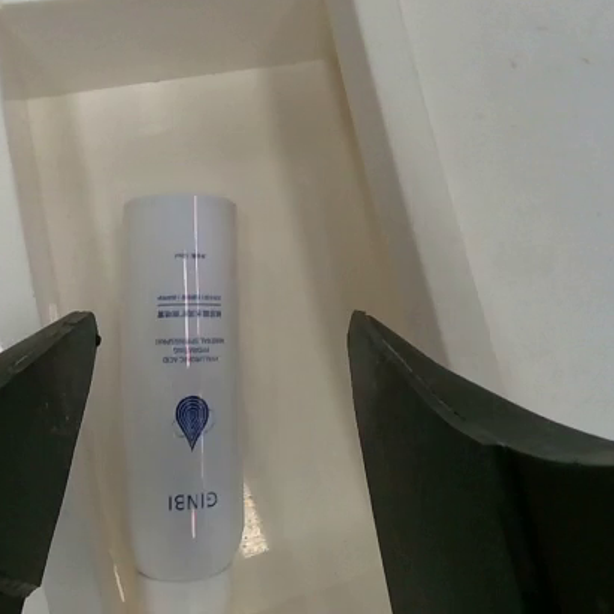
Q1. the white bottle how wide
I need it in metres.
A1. Just about 0.043 metres.

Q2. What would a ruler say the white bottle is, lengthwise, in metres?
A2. 0.134 metres end to end.

